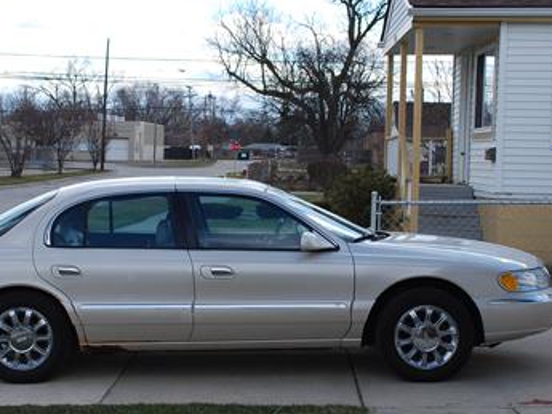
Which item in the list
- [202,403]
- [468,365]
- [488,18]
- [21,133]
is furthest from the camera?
[21,133]

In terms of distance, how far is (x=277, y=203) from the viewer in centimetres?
742

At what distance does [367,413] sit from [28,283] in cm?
264

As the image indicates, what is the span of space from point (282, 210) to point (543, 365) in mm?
2479

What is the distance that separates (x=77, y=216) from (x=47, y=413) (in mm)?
1666

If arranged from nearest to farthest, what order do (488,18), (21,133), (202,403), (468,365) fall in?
1. (202,403)
2. (468,365)
3. (488,18)
4. (21,133)

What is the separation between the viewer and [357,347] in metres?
7.88

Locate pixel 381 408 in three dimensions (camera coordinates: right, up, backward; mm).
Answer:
(704, -1349, -6608)

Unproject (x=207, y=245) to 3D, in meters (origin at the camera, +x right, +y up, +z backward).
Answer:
(-0.51, -0.29, -7.30)

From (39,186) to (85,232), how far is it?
43.2 metres

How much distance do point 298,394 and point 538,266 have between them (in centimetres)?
218

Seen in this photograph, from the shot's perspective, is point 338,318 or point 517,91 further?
point 517,91

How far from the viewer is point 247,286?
719 cm

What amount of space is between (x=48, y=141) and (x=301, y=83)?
77.3 feet

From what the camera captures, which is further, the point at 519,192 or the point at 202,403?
the point at 519,192

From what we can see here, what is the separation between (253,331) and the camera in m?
7.25

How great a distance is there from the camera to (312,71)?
48.4m

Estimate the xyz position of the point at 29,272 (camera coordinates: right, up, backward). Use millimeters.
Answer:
(-1821, -484, -7136)

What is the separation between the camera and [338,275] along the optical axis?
724 cm

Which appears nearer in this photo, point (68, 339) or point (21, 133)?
point (68, 339)

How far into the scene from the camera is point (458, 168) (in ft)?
58.6

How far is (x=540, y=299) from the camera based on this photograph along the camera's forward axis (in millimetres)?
7477

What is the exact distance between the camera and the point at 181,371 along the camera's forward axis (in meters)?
7.72
